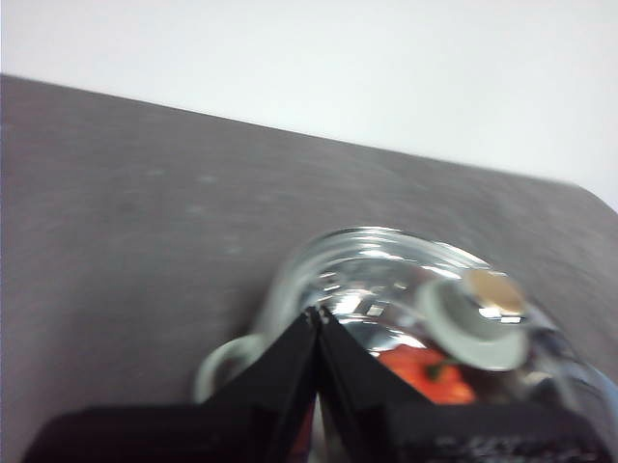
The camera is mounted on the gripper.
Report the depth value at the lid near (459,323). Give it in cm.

Approx. 25.3 cm.

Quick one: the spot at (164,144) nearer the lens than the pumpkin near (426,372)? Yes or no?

No.

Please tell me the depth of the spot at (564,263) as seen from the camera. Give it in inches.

Approx. 29.0 in.

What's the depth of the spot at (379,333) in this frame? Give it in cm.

Approx. 34.0 cm.

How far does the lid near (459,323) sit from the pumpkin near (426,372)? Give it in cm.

Approx. 7.6 cm.

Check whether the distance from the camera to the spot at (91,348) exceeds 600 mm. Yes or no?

No.

